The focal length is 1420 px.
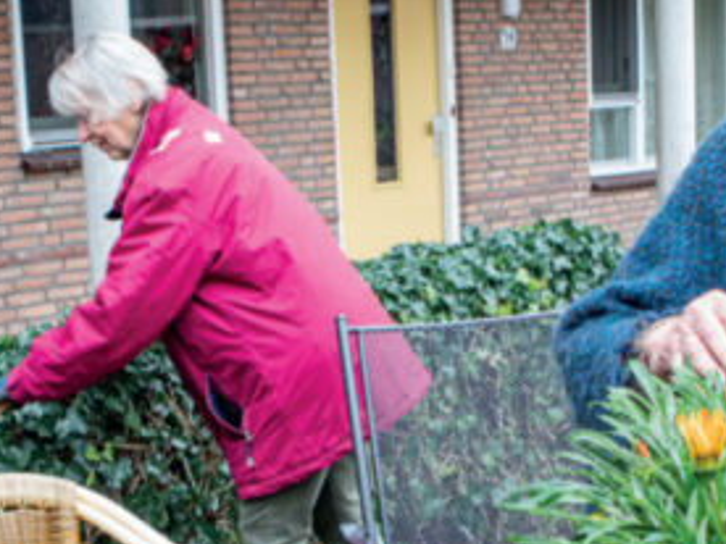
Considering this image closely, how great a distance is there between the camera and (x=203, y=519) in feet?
13.6

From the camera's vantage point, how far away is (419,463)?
3376mm

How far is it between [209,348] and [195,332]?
50 mm

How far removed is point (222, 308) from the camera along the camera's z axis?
3.42 metres

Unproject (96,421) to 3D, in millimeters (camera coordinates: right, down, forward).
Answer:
(-711, 399, 3764)

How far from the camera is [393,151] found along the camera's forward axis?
1057 cm

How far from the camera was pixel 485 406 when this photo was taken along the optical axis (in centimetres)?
349

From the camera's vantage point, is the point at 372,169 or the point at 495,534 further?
the point at 372,169

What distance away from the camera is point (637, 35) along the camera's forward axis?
42.2 ft

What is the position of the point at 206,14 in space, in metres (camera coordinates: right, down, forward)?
(-1.01, -1.65, 9.22)

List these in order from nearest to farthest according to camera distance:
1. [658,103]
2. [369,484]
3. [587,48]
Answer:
1. [369,484]
2. [658,103]
3. [587,48]

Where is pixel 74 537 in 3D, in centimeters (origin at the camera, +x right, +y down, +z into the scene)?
(-58, 54, 286)

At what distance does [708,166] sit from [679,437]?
2.32ft

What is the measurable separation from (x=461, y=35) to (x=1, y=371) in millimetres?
7762

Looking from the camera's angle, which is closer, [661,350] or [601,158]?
[661,350]

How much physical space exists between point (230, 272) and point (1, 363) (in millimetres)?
698

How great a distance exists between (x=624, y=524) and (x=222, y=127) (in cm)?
241

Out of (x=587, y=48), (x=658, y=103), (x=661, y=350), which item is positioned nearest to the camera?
(x=661, y=350)

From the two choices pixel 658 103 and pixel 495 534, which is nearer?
pixel 495 534

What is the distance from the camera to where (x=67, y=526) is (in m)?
2.83

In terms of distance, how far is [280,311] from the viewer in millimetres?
3440

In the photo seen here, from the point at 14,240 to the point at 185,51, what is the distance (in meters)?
1.81

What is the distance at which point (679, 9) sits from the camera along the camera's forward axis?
8662 mm
